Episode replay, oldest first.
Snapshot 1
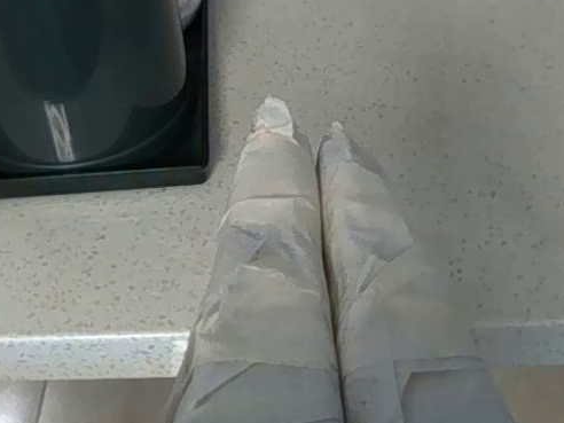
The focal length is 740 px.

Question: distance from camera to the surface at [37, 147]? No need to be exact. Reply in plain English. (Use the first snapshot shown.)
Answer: The depth at the surface at [37, 147] is 0.39m.

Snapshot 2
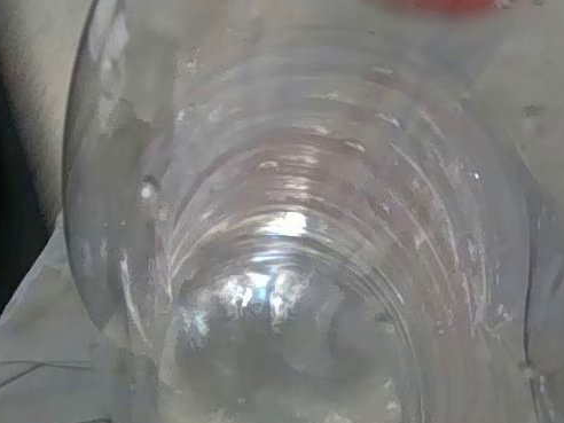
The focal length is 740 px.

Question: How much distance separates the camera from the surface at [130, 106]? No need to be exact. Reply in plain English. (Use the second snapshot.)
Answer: The surface at [130, 106] sits 0.20m from the camera.

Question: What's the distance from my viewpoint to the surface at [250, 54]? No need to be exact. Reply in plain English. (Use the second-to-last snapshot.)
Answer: The z-distance from the camera to the surface at [250, 54] is 0.48m.

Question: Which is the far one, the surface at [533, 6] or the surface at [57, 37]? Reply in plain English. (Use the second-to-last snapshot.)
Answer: Of the surface at [533, 6] and the surface at [57, 37], the more remote from the camera is the surface at [533, 6].

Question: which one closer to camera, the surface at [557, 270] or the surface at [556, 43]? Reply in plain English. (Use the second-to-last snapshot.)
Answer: Looking at the surface at [557, 270] and the surface at [556, 43], what sits nearer the lens is the surface at [557, 270].

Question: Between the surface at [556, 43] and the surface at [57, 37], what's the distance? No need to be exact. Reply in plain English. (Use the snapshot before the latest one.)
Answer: The 3D distance between the surface at [556, 43] and the surface at [57, 37] comes to 0.32m.

